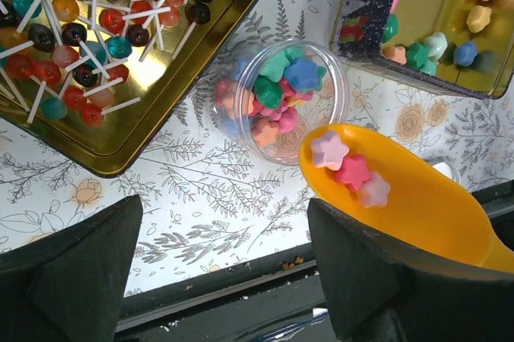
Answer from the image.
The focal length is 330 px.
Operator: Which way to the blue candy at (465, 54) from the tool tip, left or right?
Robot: That's right.
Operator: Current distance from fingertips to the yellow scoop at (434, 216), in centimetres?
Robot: Around 14.2cm to the yellow scoop at (434, 216).
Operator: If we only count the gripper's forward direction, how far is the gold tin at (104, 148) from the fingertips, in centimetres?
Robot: The gold tin at (104, 148) is 7.3cm ahead.
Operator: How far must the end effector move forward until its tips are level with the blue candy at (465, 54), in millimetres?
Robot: Roughly 206mm ahead of the tips.
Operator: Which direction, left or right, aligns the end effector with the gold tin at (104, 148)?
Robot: I'm going with left.
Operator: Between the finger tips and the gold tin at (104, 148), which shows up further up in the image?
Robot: The gold tin at (104, 148) is further up in the image.
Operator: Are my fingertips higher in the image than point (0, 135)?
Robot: No.
